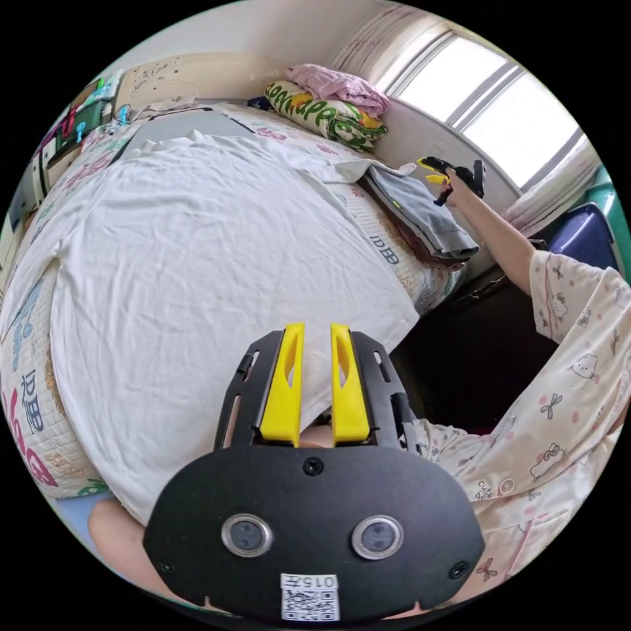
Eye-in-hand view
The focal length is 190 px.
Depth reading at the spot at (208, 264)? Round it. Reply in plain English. Approximately 8 inches.
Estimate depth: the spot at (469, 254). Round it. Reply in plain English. 21 inches from the camera.
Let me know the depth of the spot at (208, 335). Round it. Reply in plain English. Roughly 7 inches.
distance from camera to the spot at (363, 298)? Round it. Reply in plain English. Its depth is about 12 inches.
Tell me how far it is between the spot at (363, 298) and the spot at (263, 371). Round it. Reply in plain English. ~10 inches
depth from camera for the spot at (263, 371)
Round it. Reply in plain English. 3 inches.
